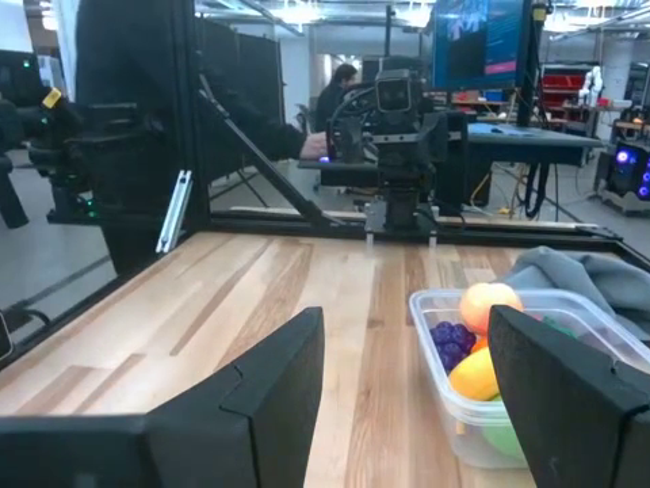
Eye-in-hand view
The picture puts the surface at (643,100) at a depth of 442 centimetres.
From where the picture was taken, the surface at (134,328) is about 49 centimetres away.
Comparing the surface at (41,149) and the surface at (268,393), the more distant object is the surface at (41,149).
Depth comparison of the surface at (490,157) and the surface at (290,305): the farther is the surface at (490,157).
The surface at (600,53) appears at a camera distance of 448 centimetres.
